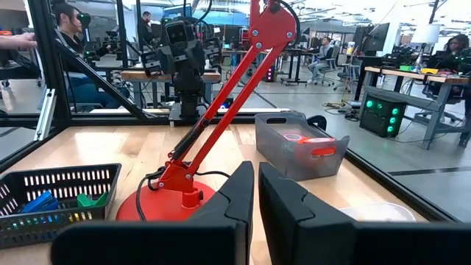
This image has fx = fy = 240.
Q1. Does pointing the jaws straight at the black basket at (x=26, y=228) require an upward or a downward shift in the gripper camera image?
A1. down

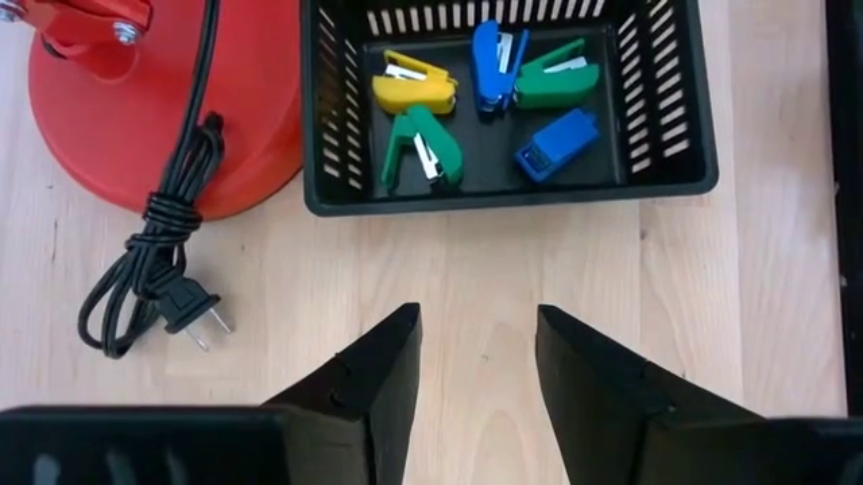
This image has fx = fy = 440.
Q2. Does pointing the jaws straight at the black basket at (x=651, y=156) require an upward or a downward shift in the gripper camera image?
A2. up

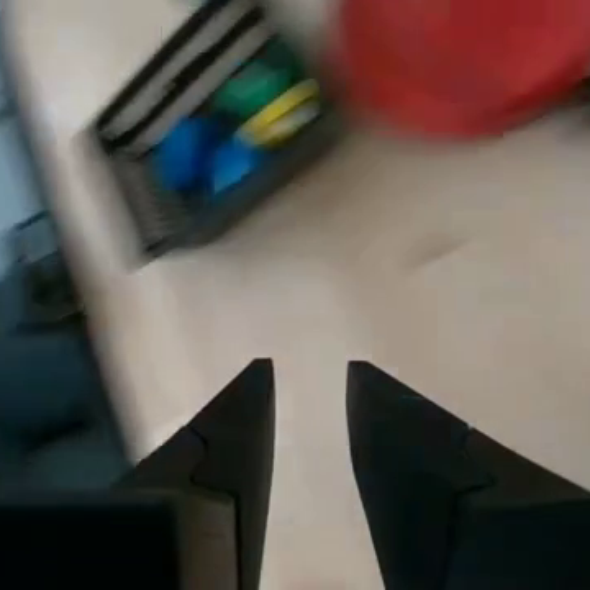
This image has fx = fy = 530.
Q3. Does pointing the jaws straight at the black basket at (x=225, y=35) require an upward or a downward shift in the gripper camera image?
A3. up

